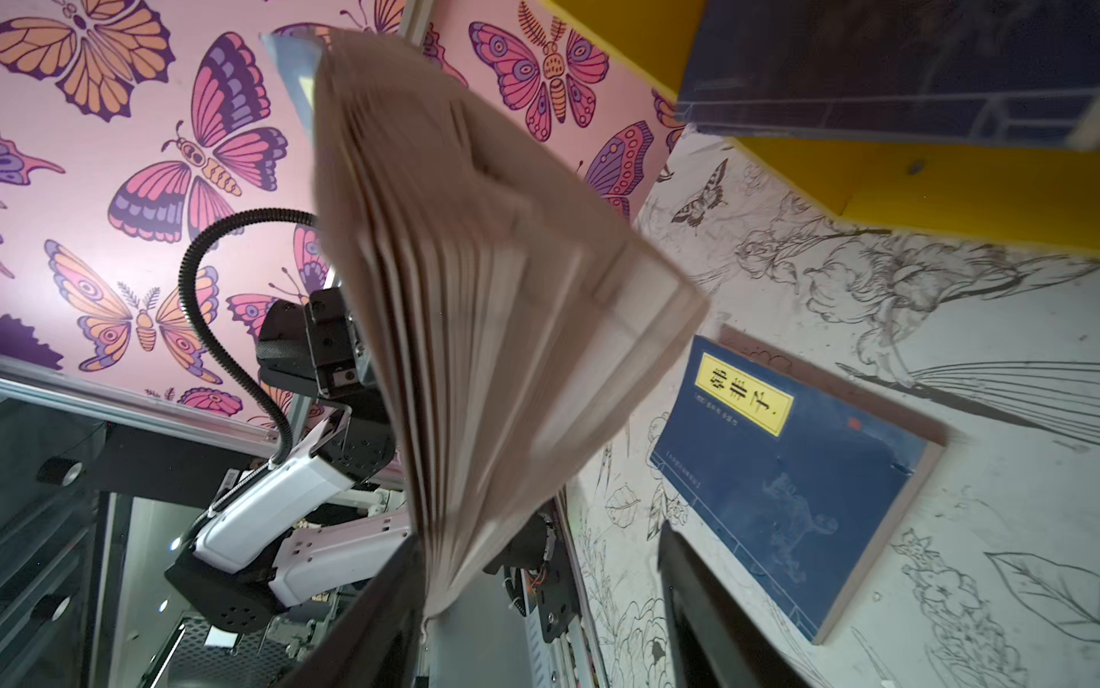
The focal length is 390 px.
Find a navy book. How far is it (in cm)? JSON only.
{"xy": [800, 476], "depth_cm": 25.9}
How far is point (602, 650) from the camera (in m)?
0.381
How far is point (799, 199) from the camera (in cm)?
34.6
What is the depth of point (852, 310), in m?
0.276
